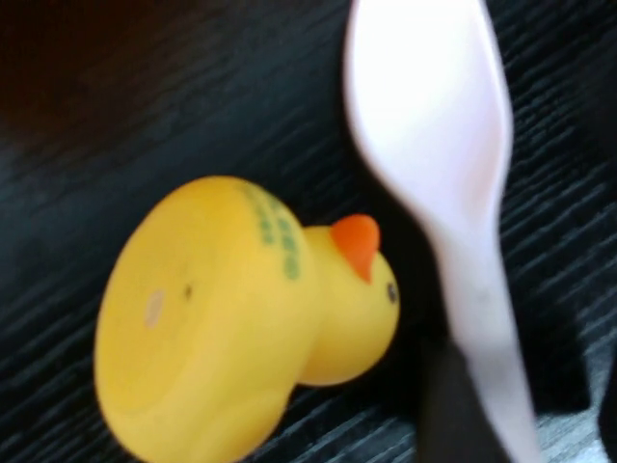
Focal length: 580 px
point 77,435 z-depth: 12.7 cm
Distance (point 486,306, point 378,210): 3.3 cm
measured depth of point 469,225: 13.2 cm
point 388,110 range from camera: 13.1 cm
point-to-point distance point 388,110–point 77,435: 9.9 cm
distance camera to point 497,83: 13.2 cm
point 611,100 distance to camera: 13.8 cm
